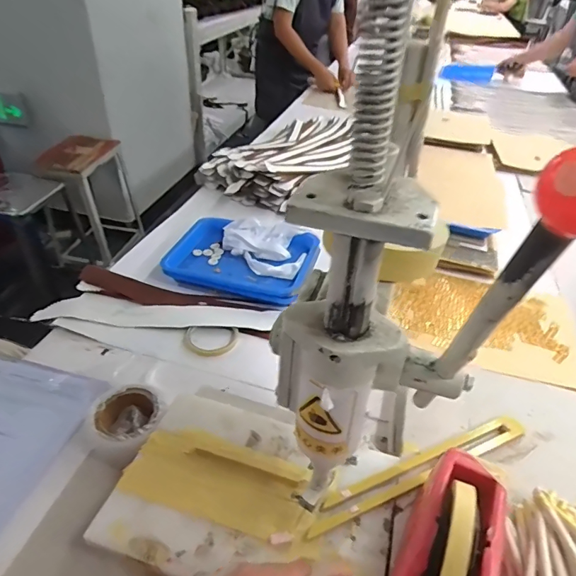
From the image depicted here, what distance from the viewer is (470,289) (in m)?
0.873

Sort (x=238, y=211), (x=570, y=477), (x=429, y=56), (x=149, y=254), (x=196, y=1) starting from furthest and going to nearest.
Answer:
(x=196, y=1) → (x=238, y=211) → (x=149, y=254) → (x=570, y=477) → (x=429, y=56)

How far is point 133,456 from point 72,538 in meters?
0.098

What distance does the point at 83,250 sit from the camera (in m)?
1.716

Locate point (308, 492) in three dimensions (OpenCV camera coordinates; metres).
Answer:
(0.021, 0.204, 0.436)

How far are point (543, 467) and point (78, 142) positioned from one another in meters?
1.600

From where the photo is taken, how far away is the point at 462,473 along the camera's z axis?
0.417 meters

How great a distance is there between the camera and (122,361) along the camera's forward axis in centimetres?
69.4

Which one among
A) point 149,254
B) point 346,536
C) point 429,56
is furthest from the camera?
point 149,254

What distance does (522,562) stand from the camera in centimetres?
41.6

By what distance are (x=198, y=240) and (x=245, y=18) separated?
2069 millimetres

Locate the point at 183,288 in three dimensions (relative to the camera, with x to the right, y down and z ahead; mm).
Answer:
(-196, 1, 821)

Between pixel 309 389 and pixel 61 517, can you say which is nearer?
pixel 309 389

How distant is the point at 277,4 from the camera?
5.632 feet

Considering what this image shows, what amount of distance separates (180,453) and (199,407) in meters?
0.067

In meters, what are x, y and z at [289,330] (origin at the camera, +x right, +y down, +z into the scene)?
(0.001, 0.031, 0.322)

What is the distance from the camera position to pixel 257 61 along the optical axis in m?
1.857

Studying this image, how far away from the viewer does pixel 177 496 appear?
50.3cm

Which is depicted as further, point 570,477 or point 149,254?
point 149,254

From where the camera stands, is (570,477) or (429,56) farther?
(570,477)

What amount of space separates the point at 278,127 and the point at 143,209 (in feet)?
2.650

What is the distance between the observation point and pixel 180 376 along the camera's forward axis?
26.58 inches

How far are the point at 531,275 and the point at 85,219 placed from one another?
5.893 feet
